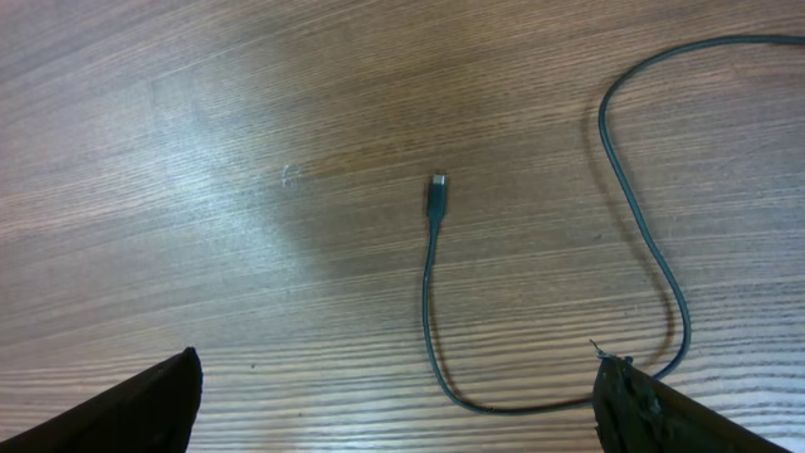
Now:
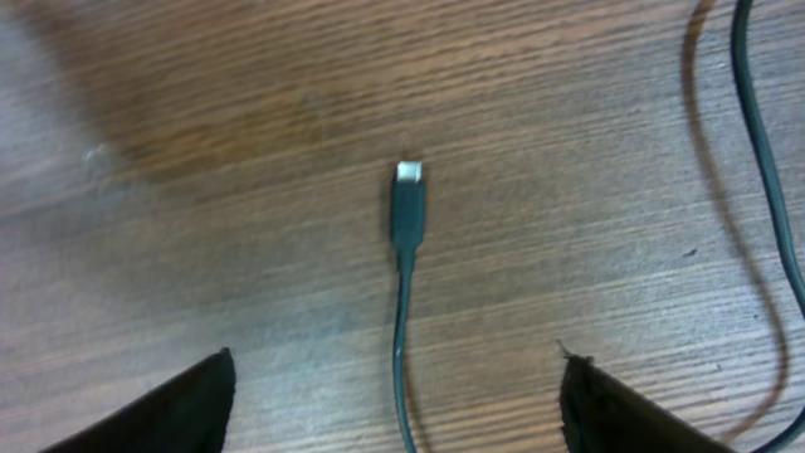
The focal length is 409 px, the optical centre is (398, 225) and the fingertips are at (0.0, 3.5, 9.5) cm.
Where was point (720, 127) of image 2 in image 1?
[606, 166]
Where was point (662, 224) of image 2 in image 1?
[579, 218]
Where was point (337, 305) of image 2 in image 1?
[395, 252]
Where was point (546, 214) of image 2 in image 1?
[512, 208]
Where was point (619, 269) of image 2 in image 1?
[556, 243]
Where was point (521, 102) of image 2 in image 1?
[498, 148]
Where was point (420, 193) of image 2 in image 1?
[444, 192]
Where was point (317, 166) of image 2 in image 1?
[393, 175]
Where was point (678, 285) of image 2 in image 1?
[593, 256]
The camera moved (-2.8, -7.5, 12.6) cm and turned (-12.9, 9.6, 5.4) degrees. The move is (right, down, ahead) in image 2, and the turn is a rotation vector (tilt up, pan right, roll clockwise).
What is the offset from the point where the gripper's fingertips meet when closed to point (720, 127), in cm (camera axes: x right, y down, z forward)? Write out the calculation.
Match in image 1: (606, 166)
Lens distortion: small
With the camera's turn undone = (606, 166) rotated by (12.9, -9.6, -5.4) degrees = (525, 58)
Disparity in x = 525 − 720 = -195 px
Pixels from centre = 525 − 398 = 127 px
Depth = (focal length × move right − pixels from centre × move ahead) ÷ disparity = (409 × (-2.8) − 127 × 12.6) ÷ (-195) = (-1145.2 − 1600.2) ÷ (-195) = -2745.4 ÷ (-195) = 14.1 cm
Right of the camera = (x − centre x) × depth ÷ focal length = (720 − 398) × 14.1 ÷ 409 = 11.1 cm
Down from the camera = (y − centre y) × depth ÷ focal length = (127 − 225) × 14.1 ÷ 409 = -3.4 cm
Offset = (right, down, depth) − fingertips = (11.1, -3.4, 14.1) − (0.0, 3.5, 9.5) = (11.1, -6.9, 4.6) cm
Between the fingers? no
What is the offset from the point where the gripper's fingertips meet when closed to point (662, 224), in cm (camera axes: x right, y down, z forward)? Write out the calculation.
Match in image 1: (579, 218)
Lens distortion: small
With the camera's turn undone = (579, 218) rotated by (12.9, -9.6, -5.4) degrees = (501, 113)
Disparity in x = 501 − 662 = -161 px
Pixels from centre = 501 − 398 = 103 px
Depth = (focal length × move right − pixels from centre × move ahead) ÷ disparity = (409 × (-2.8) − 103 × 12.6) ÷ (-161) = (-1145.2 − 1297.8) ÷ (-161) = -2443 ÷ (-161) = 15.2 cm
Right of the camera = (x − centre x) × depth ÷ focal length = (662 − 398) × 15.2 ÷ 409 = 9.8 cm
Down from the camera = (y − centre y) × depth ÷ focal length = (224 − 225) × 15.2 ÷ 409 = 0.0 cm
Offset = (right, down, depth) − fingertips = (9.8, 0.0, 15.2) − (0.0, 3.5, 9.5) = (9.8, -3.5, 5.7) cm
Between the fingers? no
